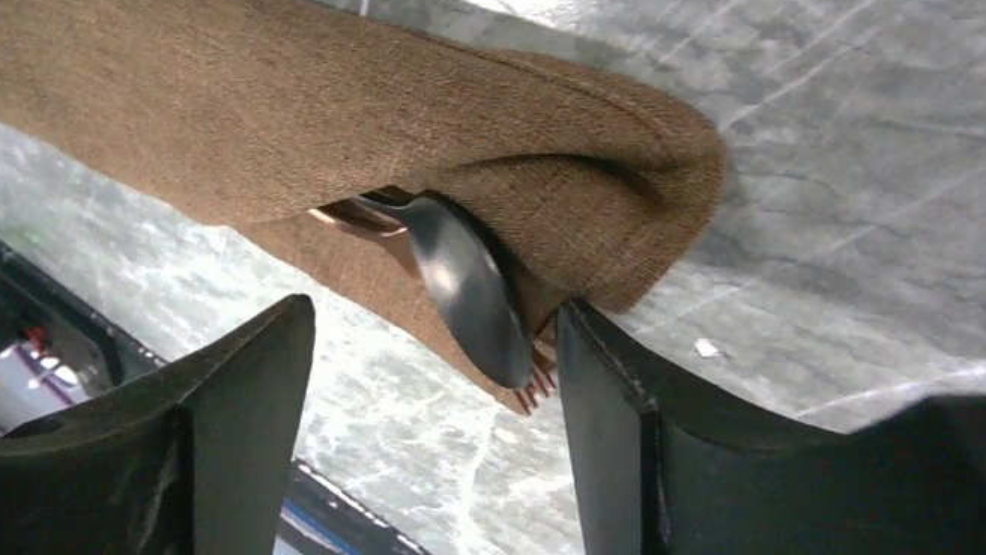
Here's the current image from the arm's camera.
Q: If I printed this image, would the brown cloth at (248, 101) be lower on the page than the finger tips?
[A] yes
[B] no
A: B
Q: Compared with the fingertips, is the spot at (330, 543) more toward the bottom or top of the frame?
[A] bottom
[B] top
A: A
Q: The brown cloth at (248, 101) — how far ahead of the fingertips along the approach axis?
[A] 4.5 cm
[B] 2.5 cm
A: A
